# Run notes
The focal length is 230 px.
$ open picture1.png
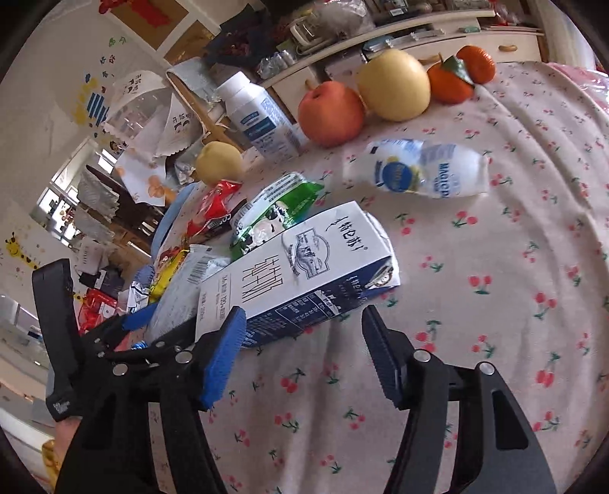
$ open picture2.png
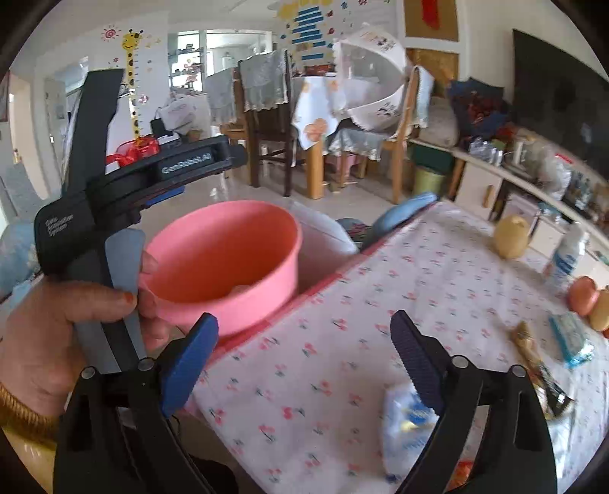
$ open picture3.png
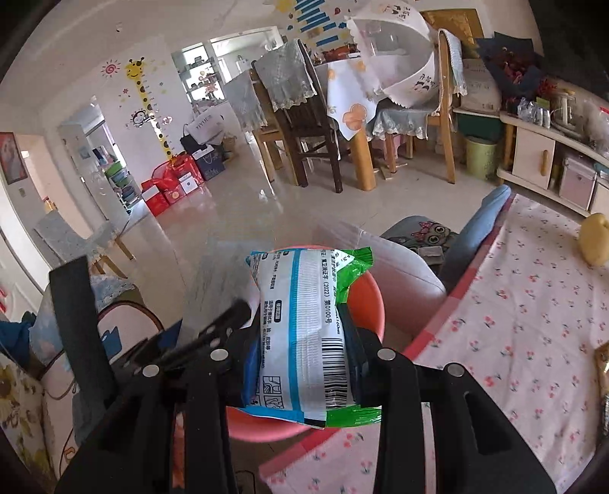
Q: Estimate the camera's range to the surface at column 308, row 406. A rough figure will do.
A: 8 centimeters
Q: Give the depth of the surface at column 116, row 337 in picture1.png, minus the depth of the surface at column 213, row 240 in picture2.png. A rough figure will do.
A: -21 centimeters
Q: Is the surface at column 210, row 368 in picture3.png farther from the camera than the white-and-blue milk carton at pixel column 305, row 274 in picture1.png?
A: nope
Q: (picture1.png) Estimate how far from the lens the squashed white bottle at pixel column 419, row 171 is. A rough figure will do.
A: 13 centimeters
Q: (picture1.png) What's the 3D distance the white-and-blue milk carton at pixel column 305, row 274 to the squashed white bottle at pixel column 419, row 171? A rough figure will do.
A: 10 centimeters
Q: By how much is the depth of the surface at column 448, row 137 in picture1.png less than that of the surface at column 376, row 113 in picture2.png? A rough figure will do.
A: 92 centimeters
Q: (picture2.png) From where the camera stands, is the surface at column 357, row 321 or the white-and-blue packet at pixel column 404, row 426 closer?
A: the white-and-blue packet at pixel column 404, row 426
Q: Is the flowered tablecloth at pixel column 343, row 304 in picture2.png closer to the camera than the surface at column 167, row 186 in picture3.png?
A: yep
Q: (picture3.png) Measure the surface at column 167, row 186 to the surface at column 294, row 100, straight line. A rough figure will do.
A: 208 centimeters
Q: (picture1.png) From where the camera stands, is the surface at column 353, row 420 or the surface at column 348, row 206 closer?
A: the surface at column 353, row 420
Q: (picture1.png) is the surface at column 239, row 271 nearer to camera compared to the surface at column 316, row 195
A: yep
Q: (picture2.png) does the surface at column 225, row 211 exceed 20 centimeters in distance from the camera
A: yep
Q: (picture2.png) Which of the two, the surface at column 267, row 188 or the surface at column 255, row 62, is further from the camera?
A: the surface at column 267, row 188
